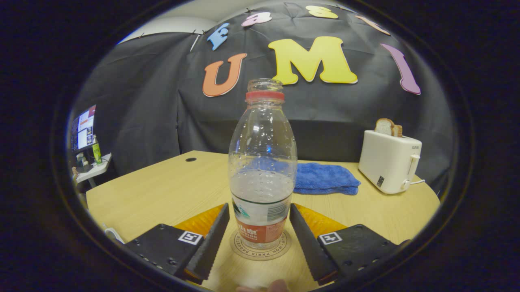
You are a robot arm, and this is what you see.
Query: Give me the width of the bottle @ (262,161), please.
Result: 59 millimeters or so.
Query: Nearer to camera: the coaster, or the bottle @ (262,161)?
Result: The bottle, it seems.
